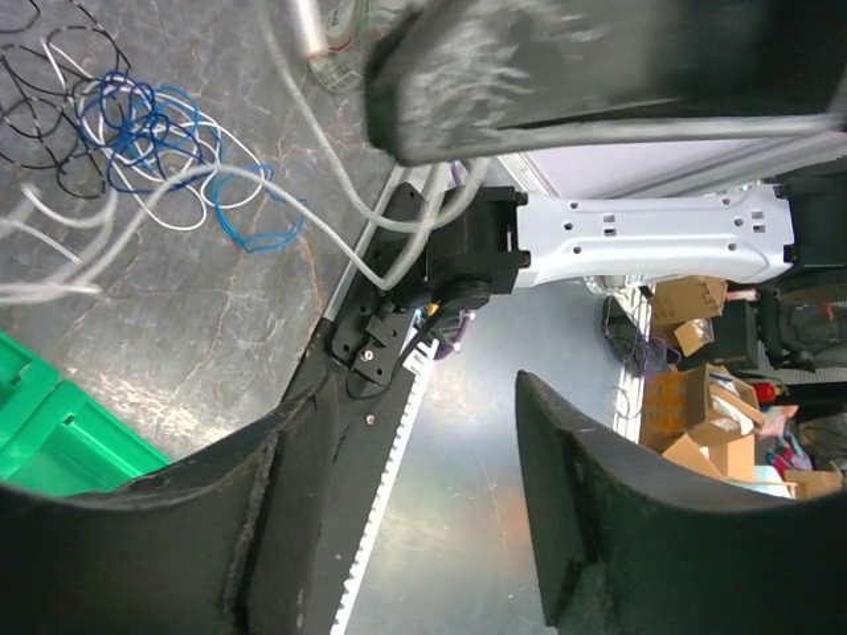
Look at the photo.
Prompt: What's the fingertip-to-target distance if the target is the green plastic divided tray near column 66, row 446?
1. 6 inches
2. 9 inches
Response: 2

